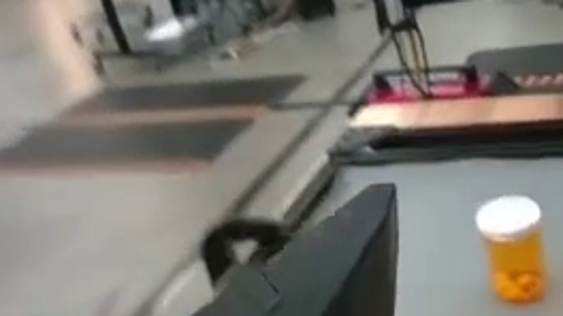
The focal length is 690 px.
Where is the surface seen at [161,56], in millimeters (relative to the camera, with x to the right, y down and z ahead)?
(-751, -664, 4717)

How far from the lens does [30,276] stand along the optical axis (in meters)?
2.625

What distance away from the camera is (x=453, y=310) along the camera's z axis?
50.1cm

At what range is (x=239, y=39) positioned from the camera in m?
4.599

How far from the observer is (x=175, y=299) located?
2.235m

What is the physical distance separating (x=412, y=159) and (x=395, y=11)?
36.5 centimetres

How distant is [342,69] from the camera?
3.584m

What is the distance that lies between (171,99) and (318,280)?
387.0 cm

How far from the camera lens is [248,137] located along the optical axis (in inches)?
124.38

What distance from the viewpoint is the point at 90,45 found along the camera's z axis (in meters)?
5.203

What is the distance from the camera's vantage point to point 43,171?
3.472 m

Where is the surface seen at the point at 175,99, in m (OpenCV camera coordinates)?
(-0.537, -0.319, 3.877)

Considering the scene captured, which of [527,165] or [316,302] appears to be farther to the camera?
[527,165]

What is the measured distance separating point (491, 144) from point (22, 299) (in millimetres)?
2143

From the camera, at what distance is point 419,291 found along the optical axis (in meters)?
0.533

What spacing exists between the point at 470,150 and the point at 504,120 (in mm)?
77

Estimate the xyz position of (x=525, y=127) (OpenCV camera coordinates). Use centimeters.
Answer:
(25.3, -3.1, 69.0)

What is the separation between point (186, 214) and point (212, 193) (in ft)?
0.443

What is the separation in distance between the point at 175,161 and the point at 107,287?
2.734 ft
